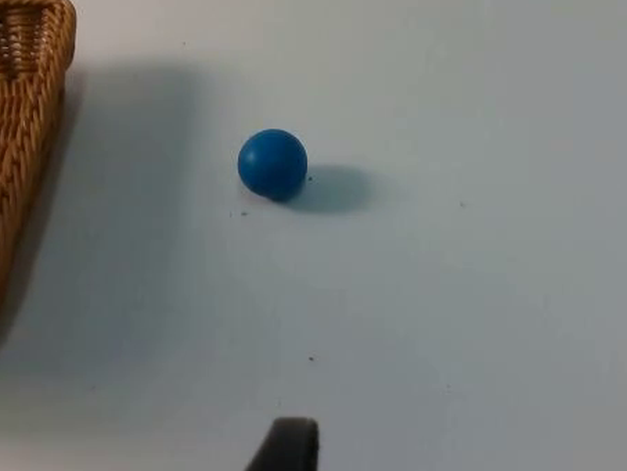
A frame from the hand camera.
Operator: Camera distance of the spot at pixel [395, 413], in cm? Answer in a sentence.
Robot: The camera sees the spot at pixel [395, 413] at a depth of 42.6 cm.
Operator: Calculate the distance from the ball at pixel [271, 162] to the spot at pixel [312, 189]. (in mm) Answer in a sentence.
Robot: The direct distance between the ball at pixel [271, 162] and the spot at pixel [312, 189] works out to 43 mm.
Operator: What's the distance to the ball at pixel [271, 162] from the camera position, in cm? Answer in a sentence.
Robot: The camera is separated from the ball at pixel [271, 162] by 50.9 cm.
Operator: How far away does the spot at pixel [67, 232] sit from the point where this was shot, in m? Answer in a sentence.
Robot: The camera sees the spot at pixel [67, 232] at a depth of 0.538 m.
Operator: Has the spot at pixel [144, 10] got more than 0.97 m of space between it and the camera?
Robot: nope
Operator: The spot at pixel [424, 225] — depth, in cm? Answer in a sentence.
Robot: Relative to the camera, the spot at pixel [424, 225] sits at a depth of 51.1 cm.
